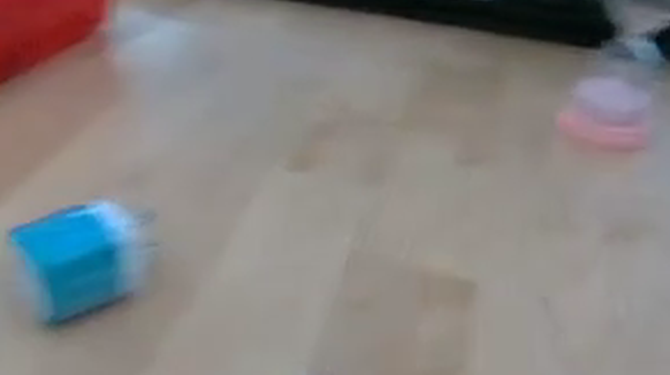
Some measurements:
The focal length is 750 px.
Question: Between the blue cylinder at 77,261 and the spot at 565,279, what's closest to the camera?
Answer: The closer one is the blue cylinder at 77,261.

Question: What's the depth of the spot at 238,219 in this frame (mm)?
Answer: 296 mm.

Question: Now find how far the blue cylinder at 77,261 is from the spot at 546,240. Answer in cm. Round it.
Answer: roughly 18 cm

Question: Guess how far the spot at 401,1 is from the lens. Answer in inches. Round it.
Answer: 21 in, roughly.

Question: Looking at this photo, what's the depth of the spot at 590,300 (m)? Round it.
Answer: Maybe 0.28 m.

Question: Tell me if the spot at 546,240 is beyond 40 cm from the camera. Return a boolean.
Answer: False

